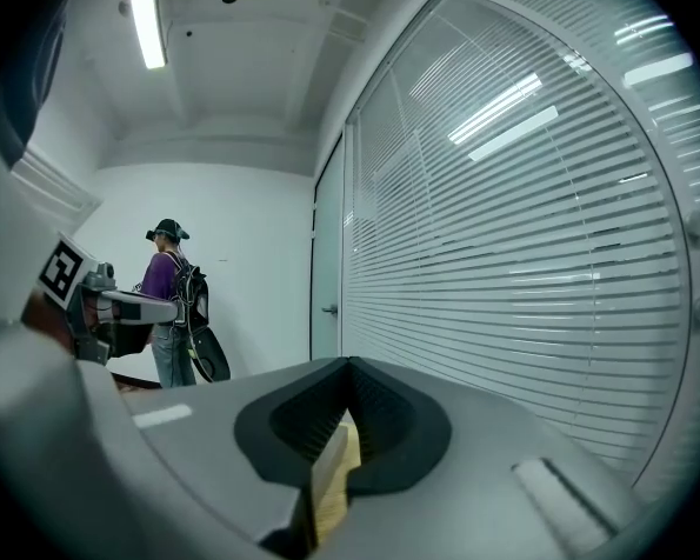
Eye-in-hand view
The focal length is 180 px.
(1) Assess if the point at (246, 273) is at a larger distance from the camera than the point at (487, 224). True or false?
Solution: true
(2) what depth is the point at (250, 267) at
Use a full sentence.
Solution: The image puts the point at (250, 267) at a depth of 1.62 metres.
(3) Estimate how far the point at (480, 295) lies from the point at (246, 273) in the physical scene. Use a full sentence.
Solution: In the real scene, the point at (246, 273) and the point at (480, 295) are separated by 1.82 metres, point to point.
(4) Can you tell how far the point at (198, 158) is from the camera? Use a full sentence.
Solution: The distance from the camera to the point at (198, 158) is 1.42 metres.
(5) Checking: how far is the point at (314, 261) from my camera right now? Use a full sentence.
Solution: The estimated depth of the point at (314, 261) from the camera is 1.71 metres.
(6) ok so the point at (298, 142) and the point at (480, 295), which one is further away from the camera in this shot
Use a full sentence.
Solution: Given the point at (298, 142) and the point at (480, 295), the farther one from the lens is the point at (298, 142).
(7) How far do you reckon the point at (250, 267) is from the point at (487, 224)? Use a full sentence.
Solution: A string stretched from the point at (250, 267) to the point at (487, 224) would measure 1.83 metres.
